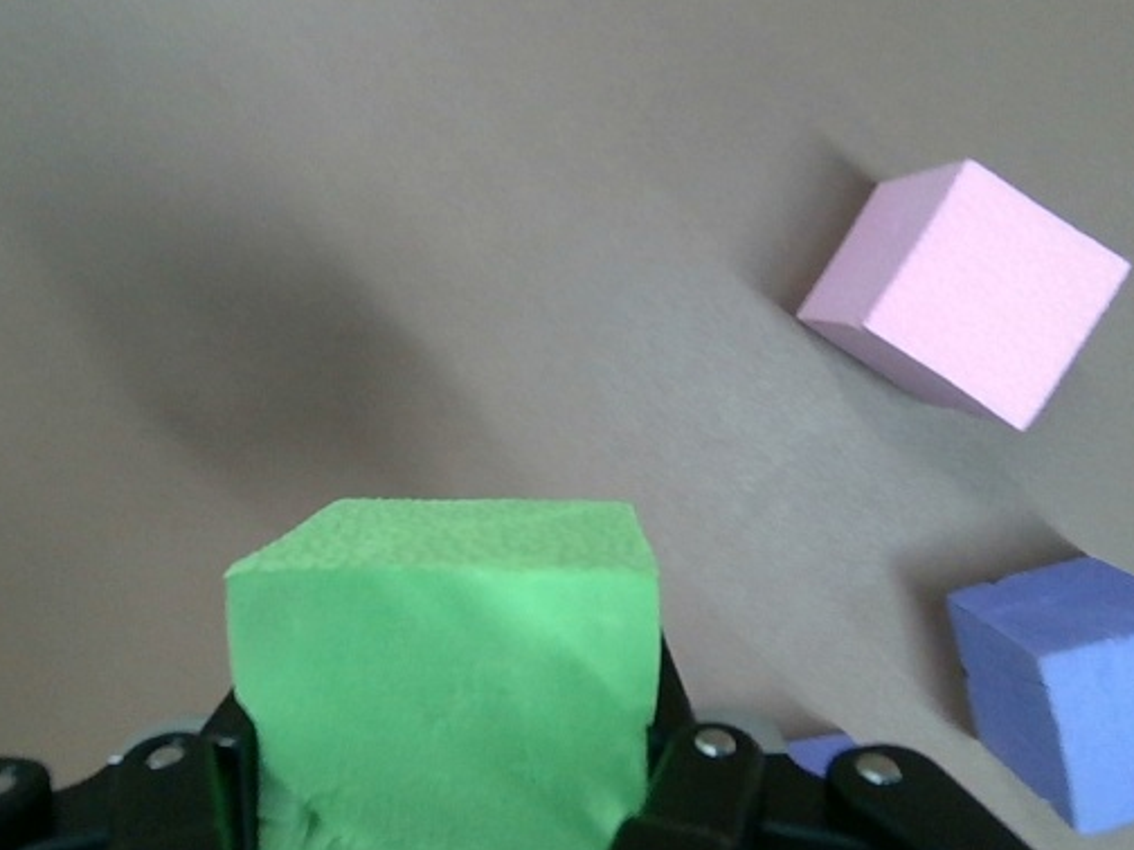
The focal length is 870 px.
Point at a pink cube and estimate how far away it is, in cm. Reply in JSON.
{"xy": [961, 288], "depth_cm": 26.0}
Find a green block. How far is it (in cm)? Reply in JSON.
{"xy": [446, 659], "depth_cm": 11.3}
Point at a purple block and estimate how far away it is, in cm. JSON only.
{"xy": [1096, 671], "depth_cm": 27.1}
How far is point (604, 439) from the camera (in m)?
0.321
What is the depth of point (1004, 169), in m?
0.321
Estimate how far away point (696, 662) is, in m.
0.324
